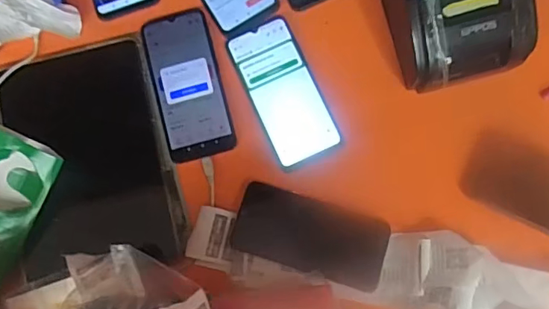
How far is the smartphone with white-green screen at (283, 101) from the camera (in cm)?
55.2
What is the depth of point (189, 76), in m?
0.555
